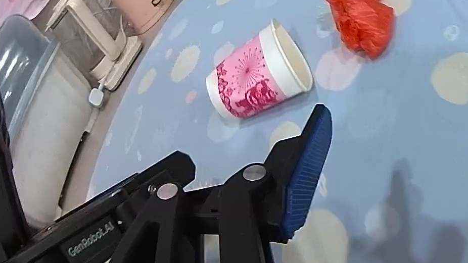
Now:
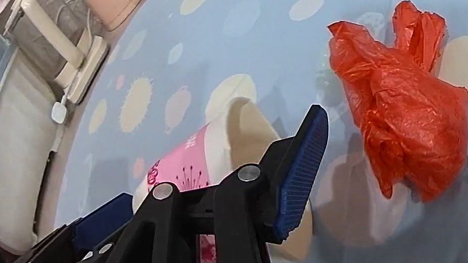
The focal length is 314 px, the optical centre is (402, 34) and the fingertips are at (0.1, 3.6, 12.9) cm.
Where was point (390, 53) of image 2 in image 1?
out of view
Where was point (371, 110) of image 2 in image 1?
[344, 13]
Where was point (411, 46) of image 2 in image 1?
out of view
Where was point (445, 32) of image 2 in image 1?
out of view
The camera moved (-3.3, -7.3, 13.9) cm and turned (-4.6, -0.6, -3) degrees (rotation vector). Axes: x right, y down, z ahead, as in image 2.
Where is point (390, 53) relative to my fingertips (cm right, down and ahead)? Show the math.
Match in image 1: out of view, so can't triangulate
Estimated depth ~ 13.1 cm
Right of the camera = (x - centre x) * depth / focal length = (390 - 402) * 13.1 / 314 = -0.5 cm
Down from the camera = (y - centre y) * depth / focal length = (53 - 34) * 13.1 / 314 = 0.8 cm
From the fingertips = (right, down, depth) - fingertips = (-0.5, 0.8, 13.1) - (0.1, 3.6, 12.9) = (-0.6, -2.8, 0.2) cm
If I closed now, would that point be between the fingertips? no
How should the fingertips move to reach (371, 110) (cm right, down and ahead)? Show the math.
Match in image 1: (344, 13)
Lens distortion: small
With the camera's turn undone = (344, 13) rotated by (4.6, 0.6, 3) degrees = (349, -15)
Disparity in y = -15 - 110 = -125 px
Pixels from centre = -15 - 34 = -49 px
Depth = (focal length * move down - pixels from centre * move ahead) / disparity = (314 * (-7.3) - (-49) * 13.9) / (-125) = (-2292.2 - (-681.1)) / (-125) = -1611.1 / (-125) = 12.9 cm
Right of the camera = (x - centre x) * depth / focal length = (371 - 402) * 12.9 / 314 = -1.3 cm
Down from the camera = (y - centre y) * depth / focal length = (110 - 34) * 12.9 / 314 = 3.1 cm
From the fingertips = (right, down, depth) - fingertips = (-1.3, 3.1, 12.9) - (0.1, 3.6, 12.9) = (-1.4, -0.5, 0.0) cm
If I closed now, would that point be between the fingertips? yes
